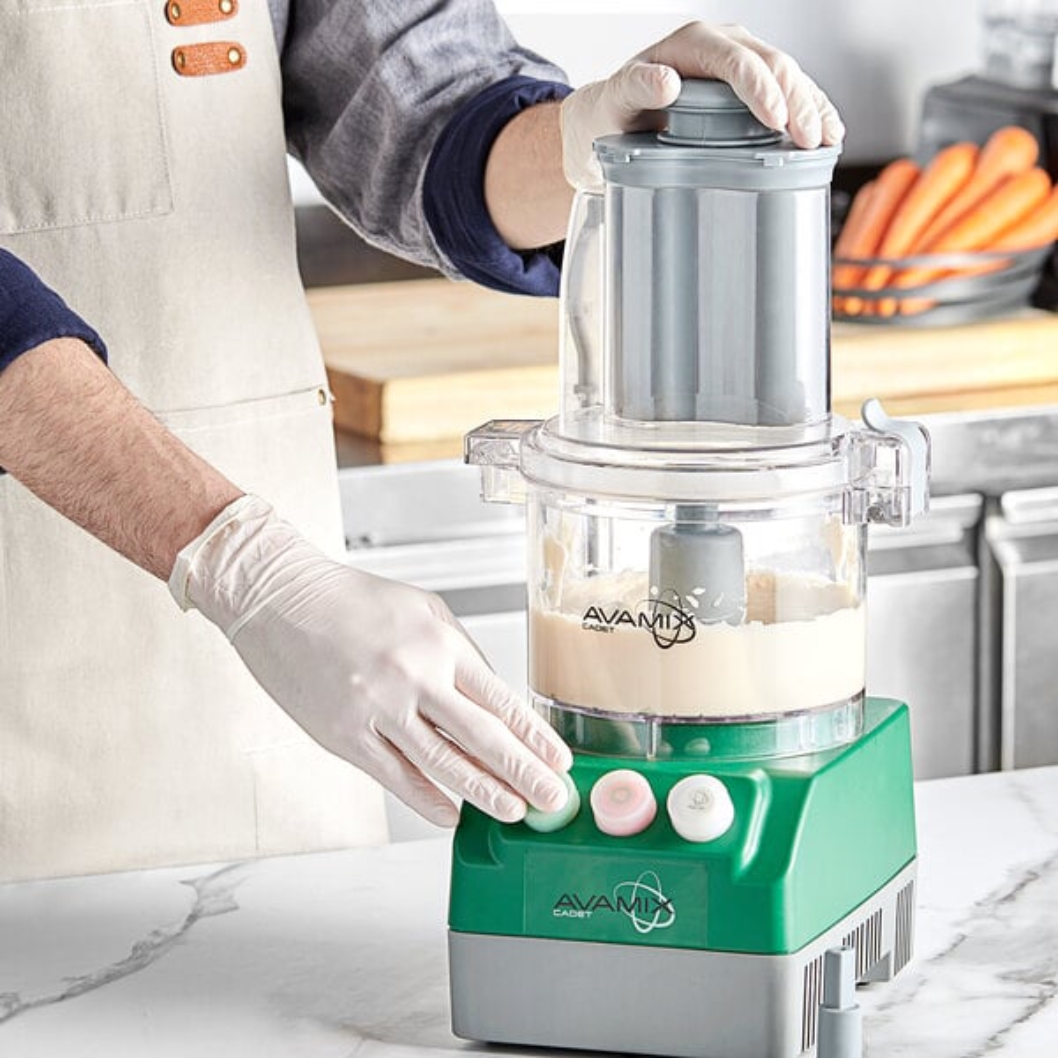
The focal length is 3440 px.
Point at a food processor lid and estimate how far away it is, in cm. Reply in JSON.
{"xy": [688, 459], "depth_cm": 170.3}
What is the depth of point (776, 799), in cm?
167.4
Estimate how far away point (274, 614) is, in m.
1.787
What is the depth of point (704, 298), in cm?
172.2
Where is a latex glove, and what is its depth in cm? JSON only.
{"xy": [371, 669], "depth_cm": 173.8}
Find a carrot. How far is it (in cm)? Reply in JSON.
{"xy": [923, 208], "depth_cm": 314.5}
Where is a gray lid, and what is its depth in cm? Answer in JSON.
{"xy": [713, 149], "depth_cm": 172.1}
